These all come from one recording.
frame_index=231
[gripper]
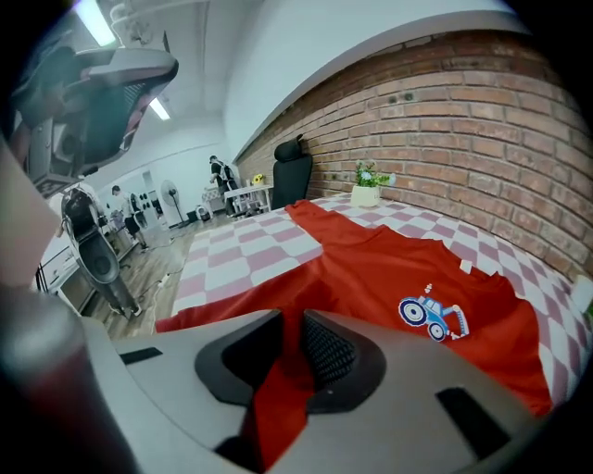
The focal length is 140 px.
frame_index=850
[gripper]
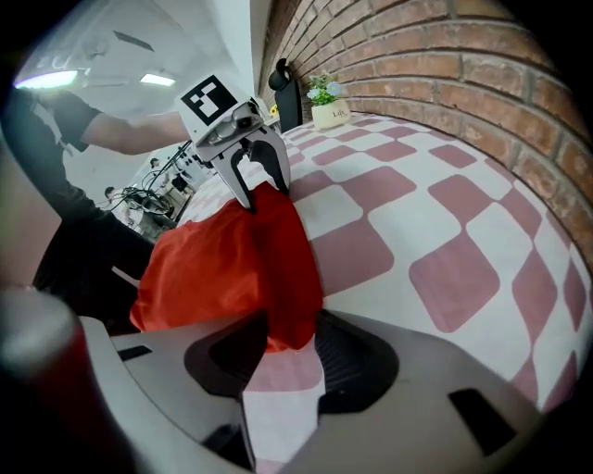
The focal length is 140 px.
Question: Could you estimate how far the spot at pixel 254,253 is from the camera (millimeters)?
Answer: 127

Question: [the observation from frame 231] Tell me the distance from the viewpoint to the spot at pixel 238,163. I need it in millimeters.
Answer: 3270

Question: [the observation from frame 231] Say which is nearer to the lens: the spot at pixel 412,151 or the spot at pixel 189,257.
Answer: spot at pixel 189,257

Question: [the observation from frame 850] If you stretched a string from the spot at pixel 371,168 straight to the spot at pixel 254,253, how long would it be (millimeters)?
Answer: 195

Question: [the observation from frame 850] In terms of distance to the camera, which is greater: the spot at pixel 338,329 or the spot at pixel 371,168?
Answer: spot at pixel 371,168

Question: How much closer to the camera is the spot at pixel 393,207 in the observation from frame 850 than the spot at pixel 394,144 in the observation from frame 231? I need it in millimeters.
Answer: 306

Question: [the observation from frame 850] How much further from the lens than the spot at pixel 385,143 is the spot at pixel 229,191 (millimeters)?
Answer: 126

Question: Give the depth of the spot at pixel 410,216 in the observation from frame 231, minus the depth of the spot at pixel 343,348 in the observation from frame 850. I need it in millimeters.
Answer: 322

